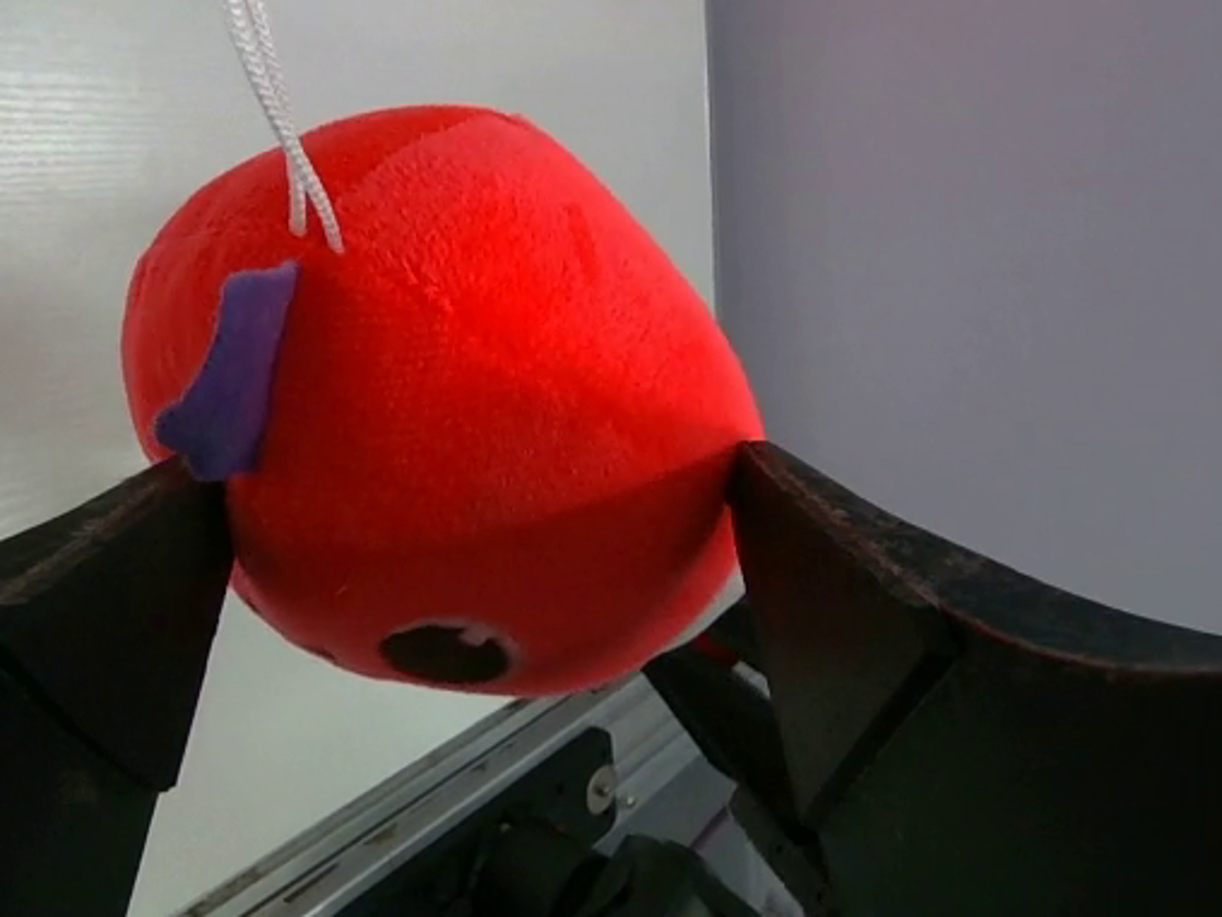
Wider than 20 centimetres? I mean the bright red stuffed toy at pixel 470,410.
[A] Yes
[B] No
[B] No
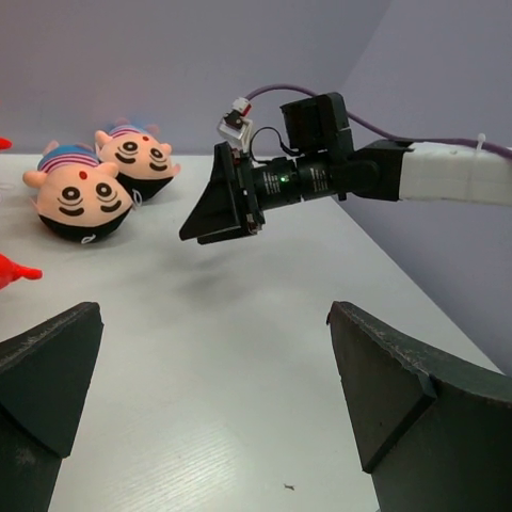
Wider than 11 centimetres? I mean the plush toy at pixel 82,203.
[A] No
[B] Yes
[B] Yes
